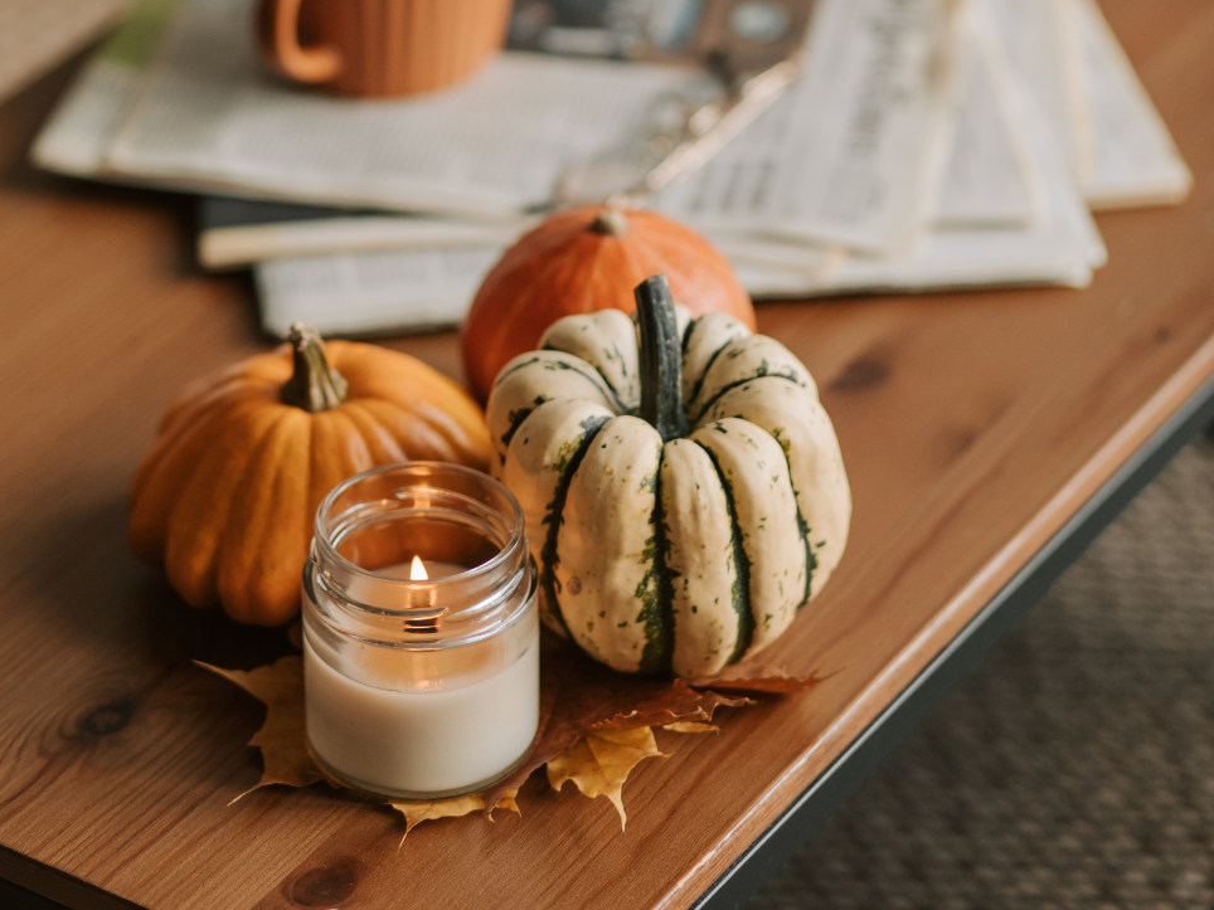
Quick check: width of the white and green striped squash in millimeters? 90 millimeters
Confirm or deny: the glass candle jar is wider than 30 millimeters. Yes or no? Yes
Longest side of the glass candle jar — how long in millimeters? 79 millimeters
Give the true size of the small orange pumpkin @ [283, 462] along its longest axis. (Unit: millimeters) 89 millimeters
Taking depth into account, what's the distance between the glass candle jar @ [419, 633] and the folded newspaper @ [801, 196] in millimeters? 257 millimeters
